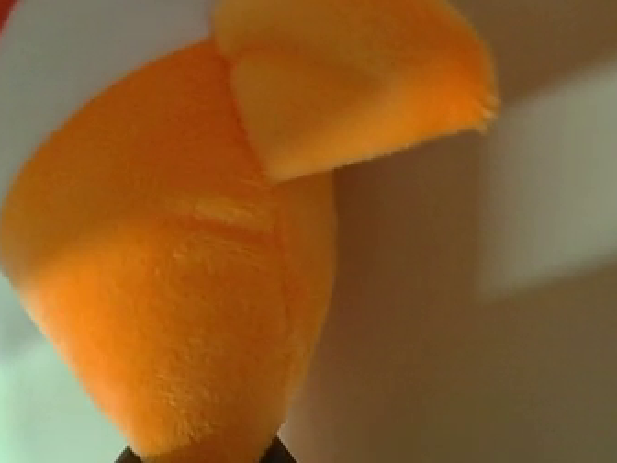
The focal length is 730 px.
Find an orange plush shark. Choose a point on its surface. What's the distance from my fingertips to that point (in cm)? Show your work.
Where the fingertips would meet: at (196, 423), depth ≈ 14.9 cm
Orange plush shark: at (151, 72), depth ≈ 11.0 cm
Forward = object depth - fingertip depth = 11.0 - 14.9 = -3.9 cm
Right of the fingertips ≈ -0.6 cm
Down from the fingertips ≈ -5.8 cm
Total distance = sqrt(forward^2 + right^2 + down^2) = sqrt((-3.9)^2 + (-0.6)^2 + (-5.8)^2) = 7.0 cm
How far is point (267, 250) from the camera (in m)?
0.112
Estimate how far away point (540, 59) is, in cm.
12.5
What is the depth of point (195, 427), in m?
0.107
